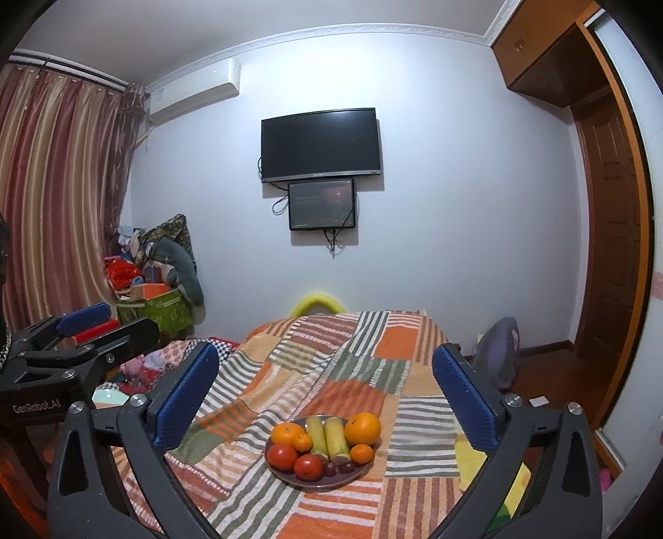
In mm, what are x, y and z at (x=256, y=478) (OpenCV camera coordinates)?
(-110, 330, 309)

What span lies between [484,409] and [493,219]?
66.78 inches

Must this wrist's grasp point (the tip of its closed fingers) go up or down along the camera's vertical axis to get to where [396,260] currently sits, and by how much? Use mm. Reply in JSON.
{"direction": "up", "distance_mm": 127}

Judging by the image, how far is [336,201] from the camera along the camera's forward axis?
1422 millimetres

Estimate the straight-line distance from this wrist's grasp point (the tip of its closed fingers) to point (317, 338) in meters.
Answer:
0.679

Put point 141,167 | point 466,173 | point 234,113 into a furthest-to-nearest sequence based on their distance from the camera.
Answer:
1. point 141,167
2. point 234,113
3. point 466,173

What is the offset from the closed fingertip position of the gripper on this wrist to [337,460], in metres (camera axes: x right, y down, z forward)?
(0.021, 0.266, 0.211)

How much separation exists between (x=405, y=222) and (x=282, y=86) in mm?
1254

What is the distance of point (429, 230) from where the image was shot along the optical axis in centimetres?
143.8

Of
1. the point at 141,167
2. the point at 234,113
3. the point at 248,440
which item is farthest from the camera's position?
the point at 141,167

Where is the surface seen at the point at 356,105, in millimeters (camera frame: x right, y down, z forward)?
(206, -1077, 1363)

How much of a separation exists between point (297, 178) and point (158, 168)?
49.55 inches

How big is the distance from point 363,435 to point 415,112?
1.684 metres

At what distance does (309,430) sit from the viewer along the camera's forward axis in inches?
16.10

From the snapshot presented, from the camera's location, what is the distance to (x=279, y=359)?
70.3cm

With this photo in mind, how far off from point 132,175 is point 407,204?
7.543 feet

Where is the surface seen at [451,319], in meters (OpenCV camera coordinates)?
(0.826, 0.289, 1.508)

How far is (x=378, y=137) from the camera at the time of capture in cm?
138.1

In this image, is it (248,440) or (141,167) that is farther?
(141,167)

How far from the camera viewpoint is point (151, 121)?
5.245ft

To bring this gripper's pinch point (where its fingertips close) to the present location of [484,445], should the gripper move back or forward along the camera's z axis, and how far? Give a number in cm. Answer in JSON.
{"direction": "back", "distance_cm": 7.3}

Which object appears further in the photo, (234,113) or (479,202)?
(234,113)

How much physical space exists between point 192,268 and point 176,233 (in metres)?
0.285

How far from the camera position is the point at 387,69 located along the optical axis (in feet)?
4.167

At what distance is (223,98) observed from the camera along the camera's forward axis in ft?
4.859

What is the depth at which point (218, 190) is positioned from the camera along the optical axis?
1.603 m

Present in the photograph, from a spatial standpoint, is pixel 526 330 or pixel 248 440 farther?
pixel 526 330
